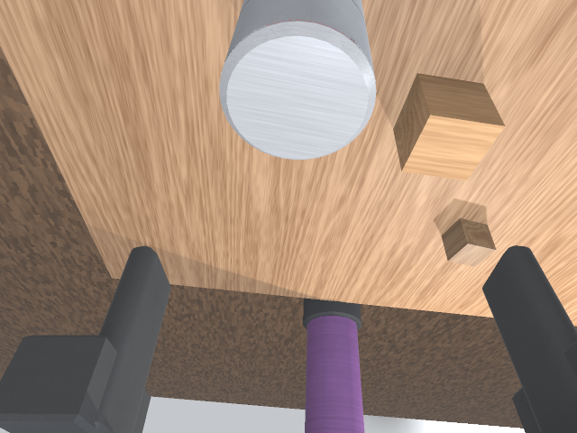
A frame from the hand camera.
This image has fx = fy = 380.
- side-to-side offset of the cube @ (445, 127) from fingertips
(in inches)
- That's 3.6 inches right.
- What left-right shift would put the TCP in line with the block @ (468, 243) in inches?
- Probably 6.6 inches right.
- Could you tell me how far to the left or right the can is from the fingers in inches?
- Looks like 0.3 inches left.
